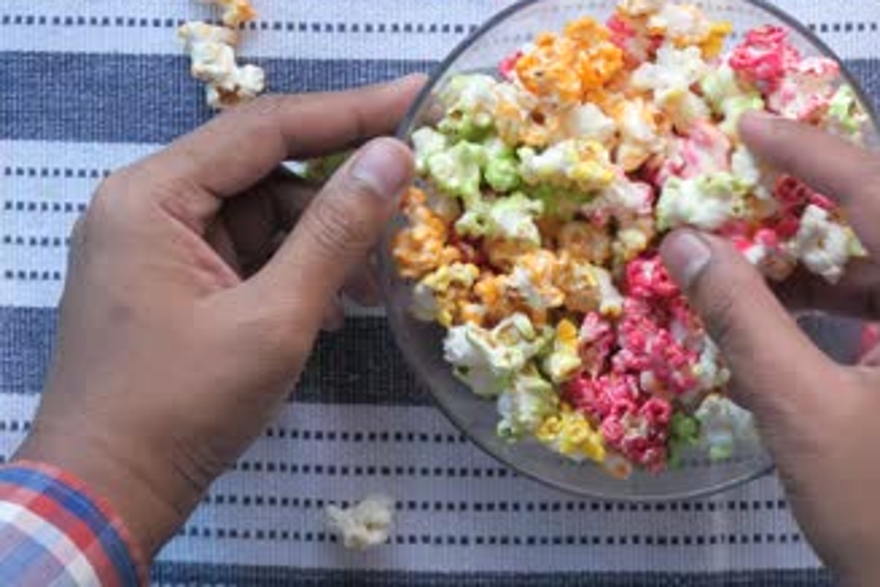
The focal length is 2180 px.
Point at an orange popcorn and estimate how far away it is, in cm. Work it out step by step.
Pixel: (421, 240)
Opposite edges: (415, 189), (423, 275)
Size in the image = sqrt((423 - 415)^2 + (275 - 189)^2) = 86 px
Real size: about 2.7 cm
Depth = focal length * real size / size in the image = 2180 * 2.7 / 86 = 68.4 cm
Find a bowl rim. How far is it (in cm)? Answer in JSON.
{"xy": [437, 79], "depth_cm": 70.3}
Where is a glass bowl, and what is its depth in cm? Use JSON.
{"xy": [429, 335], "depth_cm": 71.2}
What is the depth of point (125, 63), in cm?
76.3
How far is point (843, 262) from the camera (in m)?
0.672
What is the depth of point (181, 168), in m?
0.694
